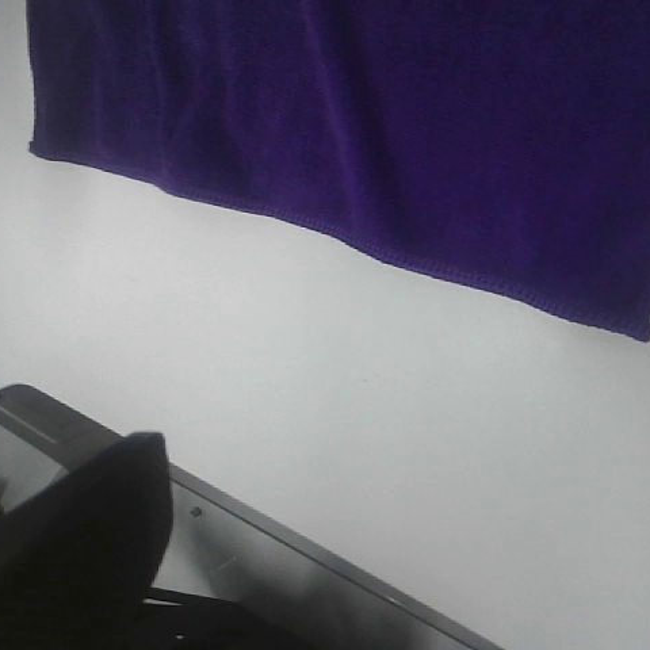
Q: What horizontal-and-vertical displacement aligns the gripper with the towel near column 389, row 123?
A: Left by 0.3 inches / up by 1.7 inches.
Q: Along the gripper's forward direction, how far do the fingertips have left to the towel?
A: 6.4 inches.
